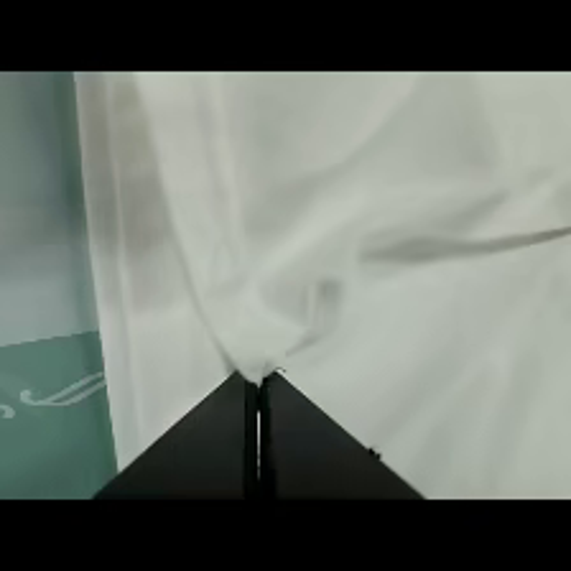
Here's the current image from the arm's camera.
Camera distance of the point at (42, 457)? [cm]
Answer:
19.1 centimeters
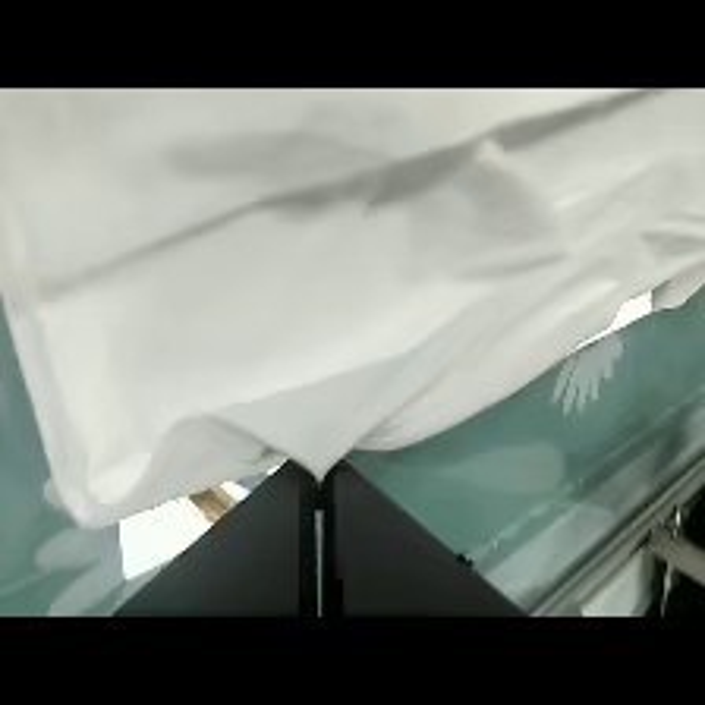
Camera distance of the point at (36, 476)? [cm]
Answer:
23.9 centimeters
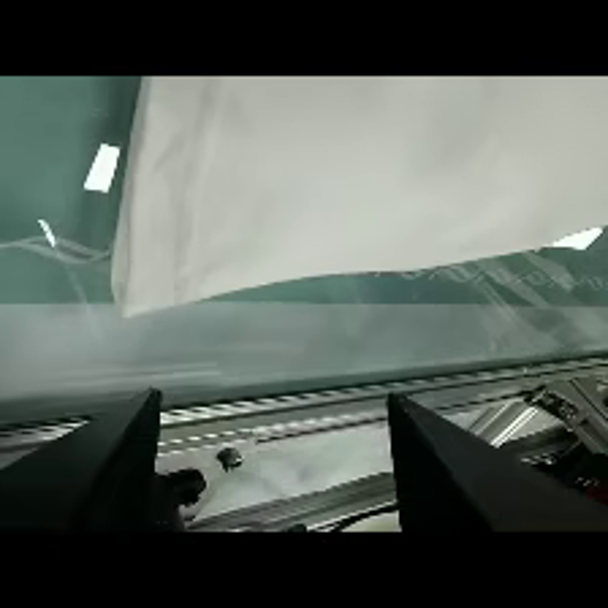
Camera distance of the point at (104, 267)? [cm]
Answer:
18.5 centimeters
